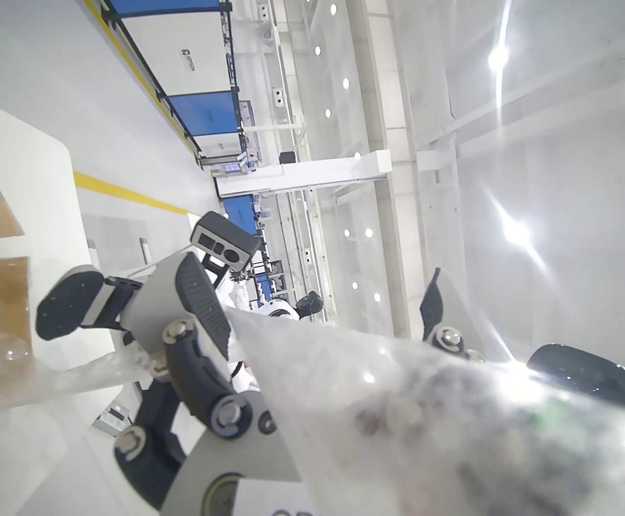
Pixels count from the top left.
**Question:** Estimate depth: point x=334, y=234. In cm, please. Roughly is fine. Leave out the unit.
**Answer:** 830

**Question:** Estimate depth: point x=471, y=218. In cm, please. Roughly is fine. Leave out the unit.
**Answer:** 546

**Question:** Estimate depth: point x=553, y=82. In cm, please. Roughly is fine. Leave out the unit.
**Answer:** 341

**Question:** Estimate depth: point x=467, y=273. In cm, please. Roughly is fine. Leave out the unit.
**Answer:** 590

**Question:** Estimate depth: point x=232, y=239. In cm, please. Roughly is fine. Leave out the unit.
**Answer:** 25

